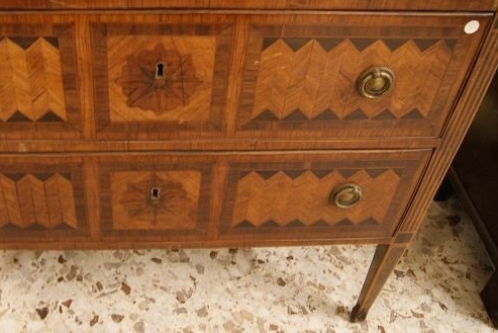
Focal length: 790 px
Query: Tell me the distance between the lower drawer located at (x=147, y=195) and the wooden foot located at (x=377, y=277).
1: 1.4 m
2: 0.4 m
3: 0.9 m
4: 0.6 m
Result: 4
